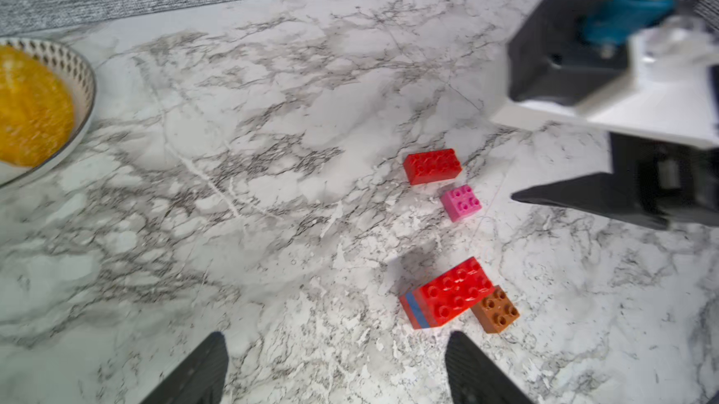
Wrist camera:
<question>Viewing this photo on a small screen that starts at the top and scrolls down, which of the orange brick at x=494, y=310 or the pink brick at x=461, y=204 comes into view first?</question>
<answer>The pink brick.</answer>
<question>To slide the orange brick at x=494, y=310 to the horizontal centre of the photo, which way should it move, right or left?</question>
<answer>Left.</answer>
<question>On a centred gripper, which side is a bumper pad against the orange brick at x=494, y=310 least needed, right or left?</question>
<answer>Left.</answer>
